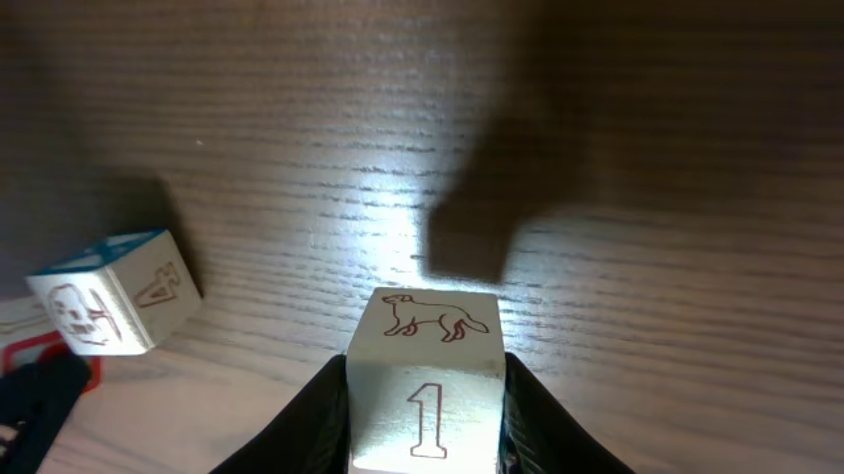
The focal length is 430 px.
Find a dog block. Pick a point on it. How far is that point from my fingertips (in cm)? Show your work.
Where the fingertips would meet: pixel (417, 391), depth ~ 9.5 cm
Dog block: pixel (426, 349), depth ~ 8.6 cm
Forward = object depth - fingertip depth = 8.6 - 9.5 = -0.9 cm
Right of the fingertips ~ 0.2 cm
Down from the fingertips ~ -1.2 cm
Distance = sqrt(forward**2 + right**2 + down**2) = sqrt((-0.9)**2 + 0.2**2 + (-1.2)**2) = 1.5 cm
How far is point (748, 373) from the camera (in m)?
0.119
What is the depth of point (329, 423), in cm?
7.3
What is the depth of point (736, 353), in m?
0.117
